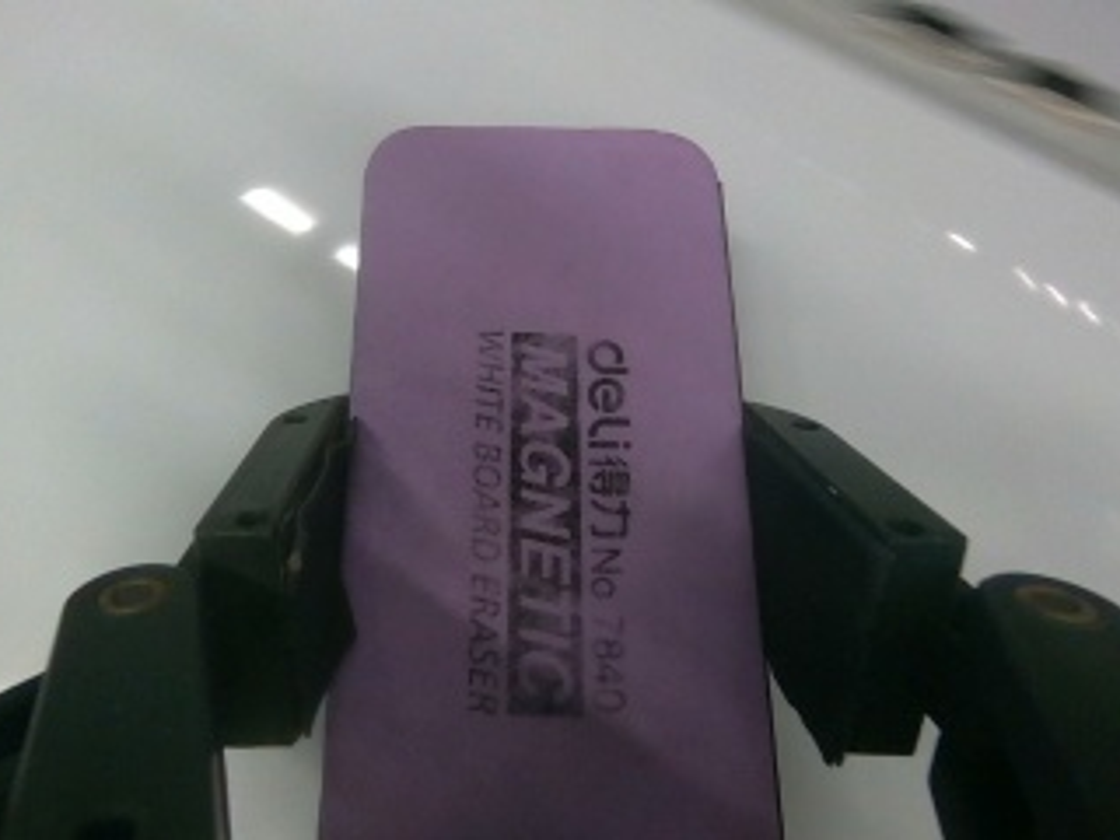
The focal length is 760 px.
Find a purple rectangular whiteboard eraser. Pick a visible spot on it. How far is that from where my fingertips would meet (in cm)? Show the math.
Where the fingertips would meet: pixel (524, 463), depth: about 11.2 cm
Purple rectangular whiteboard eraser: pixel (551, 708), depth: about 7.9 cm
Forward = object depth - fingertip depth = 7.9 - 11.2 = -3.3 cm
Right of the fingertips: about 0.0 cm
Down from the fingertips: about 2.3 cm
Distance = sqrt(forward^2 + right^2 + down^2) = sqrt((-3.3)^2 + 0.0^2 + 2.3^2) = 4.0 cm
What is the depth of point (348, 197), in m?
0.138
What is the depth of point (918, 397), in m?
0.128
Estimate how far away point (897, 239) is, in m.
0.136
